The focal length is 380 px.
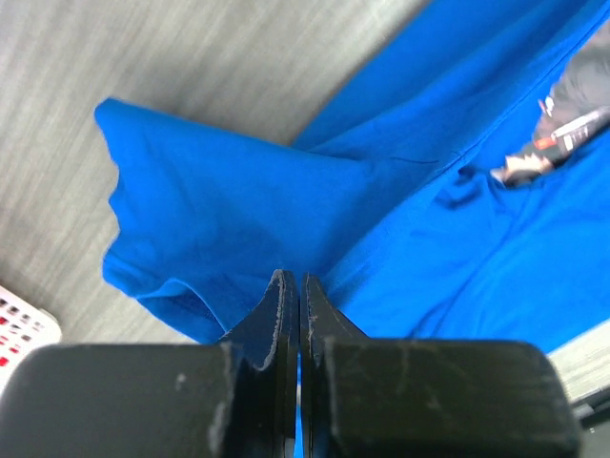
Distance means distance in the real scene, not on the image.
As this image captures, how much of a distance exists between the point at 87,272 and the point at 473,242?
283mm

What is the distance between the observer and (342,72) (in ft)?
0.680

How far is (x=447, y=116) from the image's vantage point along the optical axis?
204mm

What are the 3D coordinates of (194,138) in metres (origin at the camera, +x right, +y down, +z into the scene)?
(-0.063, -0.052, 0.211)

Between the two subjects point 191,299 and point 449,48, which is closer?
point 449,48

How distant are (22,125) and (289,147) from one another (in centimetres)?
17.4

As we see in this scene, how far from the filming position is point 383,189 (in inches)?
8.62

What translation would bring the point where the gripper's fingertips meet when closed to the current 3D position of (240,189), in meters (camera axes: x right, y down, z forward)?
(-0.035, -0.043, 0.072)

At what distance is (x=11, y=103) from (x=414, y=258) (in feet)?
0.890

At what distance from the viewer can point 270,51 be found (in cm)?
20.5

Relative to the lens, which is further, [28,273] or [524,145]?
[28,273]

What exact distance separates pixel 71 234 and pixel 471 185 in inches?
10.91

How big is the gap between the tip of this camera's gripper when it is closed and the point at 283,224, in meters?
0.084

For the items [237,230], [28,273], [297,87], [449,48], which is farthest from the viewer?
[28,273]

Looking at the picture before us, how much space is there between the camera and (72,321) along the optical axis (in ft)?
1.041

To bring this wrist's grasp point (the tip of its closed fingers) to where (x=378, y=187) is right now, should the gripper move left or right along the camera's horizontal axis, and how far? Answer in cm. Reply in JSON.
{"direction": "right", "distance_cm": 4.6}

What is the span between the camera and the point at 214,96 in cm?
21.9

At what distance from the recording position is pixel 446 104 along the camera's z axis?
201 mm

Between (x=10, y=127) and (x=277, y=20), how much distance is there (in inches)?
7.29

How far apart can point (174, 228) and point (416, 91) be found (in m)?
0.166

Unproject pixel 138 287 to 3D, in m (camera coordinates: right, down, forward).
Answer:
(-0.111, 0.037, 0.247)

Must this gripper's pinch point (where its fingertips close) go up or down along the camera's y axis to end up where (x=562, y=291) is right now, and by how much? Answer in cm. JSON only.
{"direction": "down", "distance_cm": 2.3}

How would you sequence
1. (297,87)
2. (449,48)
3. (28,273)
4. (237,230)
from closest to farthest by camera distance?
1. (449,48)
2. (297,87)
3. (237,230)
4. (28,273)

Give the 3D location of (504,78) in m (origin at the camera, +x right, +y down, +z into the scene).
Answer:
(0.102, -0.078, 0.191)

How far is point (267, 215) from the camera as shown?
0.748 ft

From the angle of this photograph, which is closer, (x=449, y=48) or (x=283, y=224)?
(x=449, y=48)

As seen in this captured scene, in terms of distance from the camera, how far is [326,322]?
9.0 centimetres
